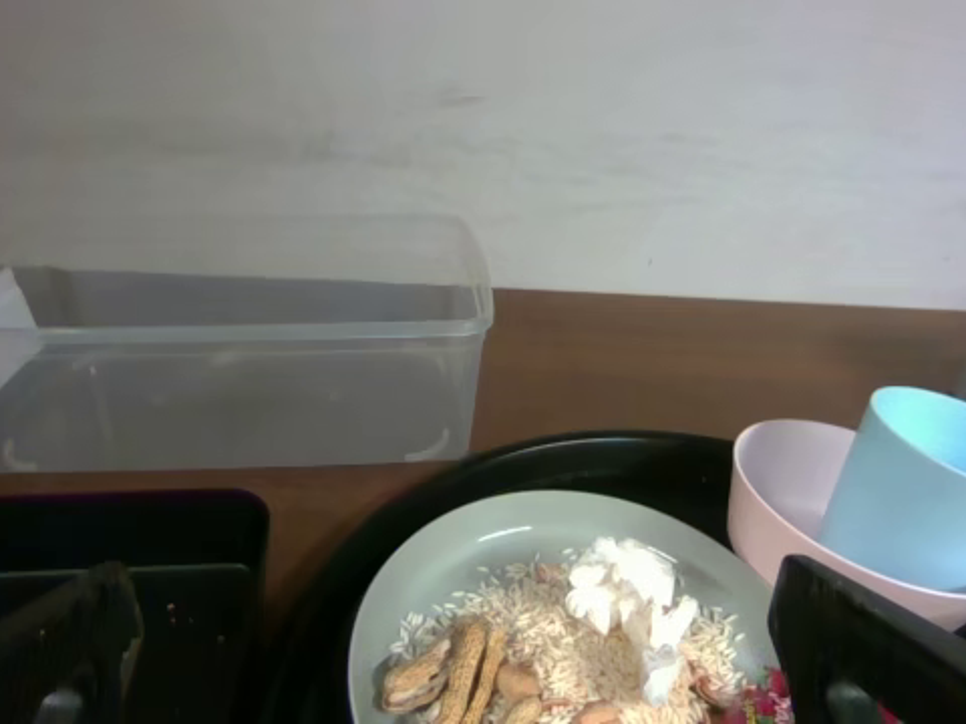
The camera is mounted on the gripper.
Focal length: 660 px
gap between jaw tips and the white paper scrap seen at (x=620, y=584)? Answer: I estimate 0.221 meters.
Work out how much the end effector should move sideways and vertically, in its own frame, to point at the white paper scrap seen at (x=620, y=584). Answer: It's 0.073 meters to the right and 0.146 meters down.
